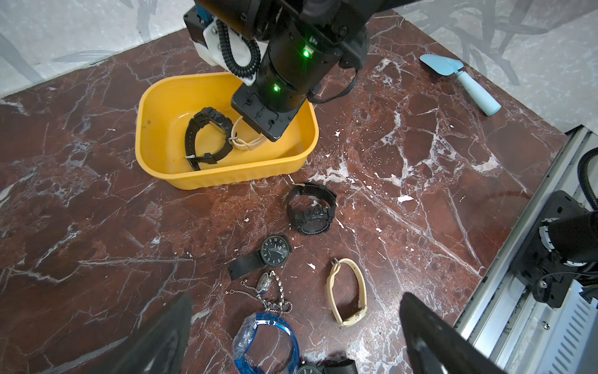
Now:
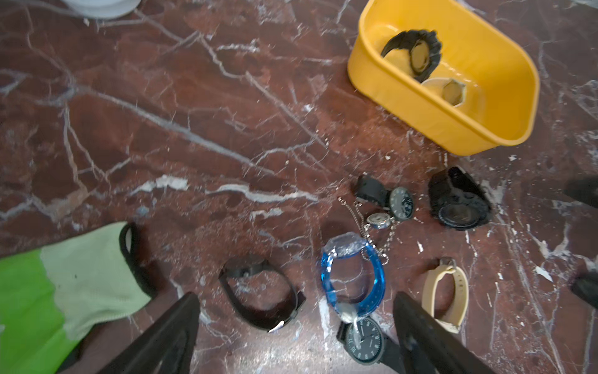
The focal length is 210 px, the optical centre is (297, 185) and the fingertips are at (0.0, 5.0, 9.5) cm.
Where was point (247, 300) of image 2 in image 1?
out of view
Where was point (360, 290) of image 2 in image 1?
[287, 347]
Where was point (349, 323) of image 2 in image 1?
out of view
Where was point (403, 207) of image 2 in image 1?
[279, 251]
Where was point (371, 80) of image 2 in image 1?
[188, 183]
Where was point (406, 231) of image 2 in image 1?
[294, 264]
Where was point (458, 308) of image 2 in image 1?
[361, 288]
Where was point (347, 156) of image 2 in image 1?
[213, 250]
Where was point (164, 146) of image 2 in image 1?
out of view
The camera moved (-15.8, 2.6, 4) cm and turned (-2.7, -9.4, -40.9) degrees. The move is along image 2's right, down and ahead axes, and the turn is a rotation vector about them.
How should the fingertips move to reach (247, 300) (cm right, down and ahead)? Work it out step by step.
Match in image 1: out of view, so can't triangulate
Depth by eye ≈ 21.1 cm
Right of the camera ≈ -5.0 cm
Down from the camera ≈ 10.9 cm
Offset = (right, down, depth) - fingertips = (-5.0, 10.9, 21.1) - (0.0, 5.0, 9.5) = (-5.0, 5.9, 11.6) cm
If I closed now, would that point be between the fingertips? no
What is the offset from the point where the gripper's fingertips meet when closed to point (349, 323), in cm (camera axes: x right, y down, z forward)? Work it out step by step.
Match in image 1: out of view, so can't triangulate
Depth by eye ≈ 21.7 cm
Right of the camera ≈ 5.3 cm
Down from the camera ≈ 13.3 cm
Offset = (right, down, depth) - fingertips = (5.3, 13.3, 21.7) - (0.0, 5.0, 9.5) = (5.3, 8.3, 12.2) cm
If I closed now, would that point be between the fingertips? no
